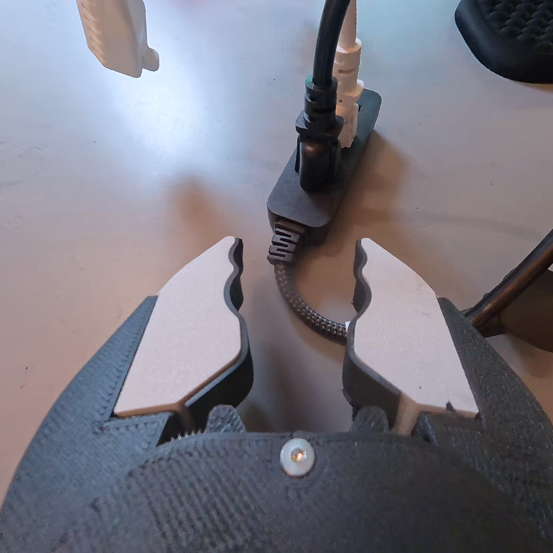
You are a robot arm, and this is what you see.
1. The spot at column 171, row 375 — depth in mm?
About 71 mm.
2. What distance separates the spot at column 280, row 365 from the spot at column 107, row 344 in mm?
About 93 mm.
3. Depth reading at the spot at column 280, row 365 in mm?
About 155 mm.
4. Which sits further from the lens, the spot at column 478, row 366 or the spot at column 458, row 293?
The spot at column 458, row 293.
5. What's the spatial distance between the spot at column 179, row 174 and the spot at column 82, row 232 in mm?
About 68 mm.
